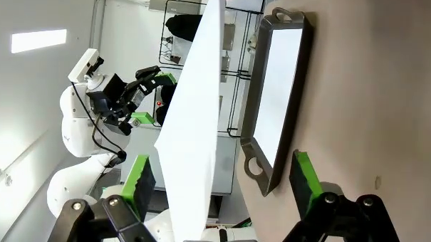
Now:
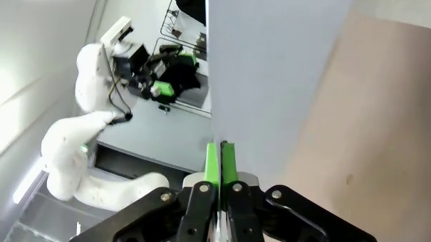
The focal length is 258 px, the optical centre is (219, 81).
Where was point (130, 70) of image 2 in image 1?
[107, 105]
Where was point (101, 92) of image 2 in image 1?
[86, 134]
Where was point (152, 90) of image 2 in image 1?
[130, 122]
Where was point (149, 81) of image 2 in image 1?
[126, 113]
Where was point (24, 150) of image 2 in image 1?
[46, 203]
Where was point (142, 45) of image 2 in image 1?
[115, 75]
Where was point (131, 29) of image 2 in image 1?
[101, 60]
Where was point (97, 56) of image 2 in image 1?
[71, 96]
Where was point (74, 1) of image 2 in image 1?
[66, 47]
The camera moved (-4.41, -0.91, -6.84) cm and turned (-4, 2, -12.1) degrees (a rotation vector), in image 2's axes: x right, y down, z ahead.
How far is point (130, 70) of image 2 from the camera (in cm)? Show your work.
In image 1: (107, 105)
Lens distortion: too large to triangulate
Depth ~ 52.5 cm
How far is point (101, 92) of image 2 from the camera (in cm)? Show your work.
In image 1: (86, 134)
Lens distortion: too large to triangulate
Depth ~ 56.2 cm
